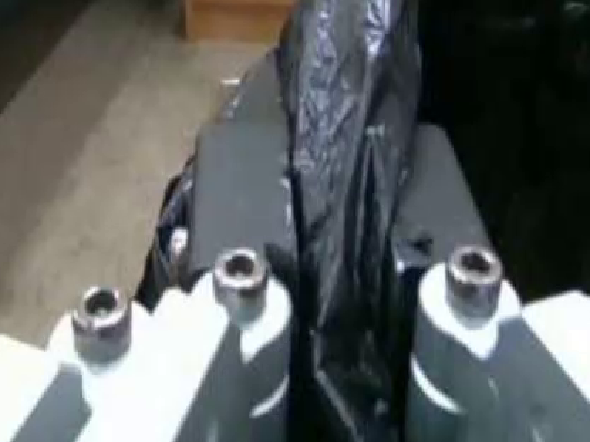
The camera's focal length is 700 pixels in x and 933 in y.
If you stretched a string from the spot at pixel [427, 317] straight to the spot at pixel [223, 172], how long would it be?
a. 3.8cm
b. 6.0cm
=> a
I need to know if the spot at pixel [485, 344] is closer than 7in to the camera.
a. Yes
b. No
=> a
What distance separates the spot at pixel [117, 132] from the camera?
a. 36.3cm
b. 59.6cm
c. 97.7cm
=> c
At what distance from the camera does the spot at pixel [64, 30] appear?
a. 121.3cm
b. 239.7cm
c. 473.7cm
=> a
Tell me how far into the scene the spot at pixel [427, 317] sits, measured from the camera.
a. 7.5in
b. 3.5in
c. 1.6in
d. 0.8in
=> b
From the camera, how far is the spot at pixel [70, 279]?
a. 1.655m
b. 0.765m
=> b
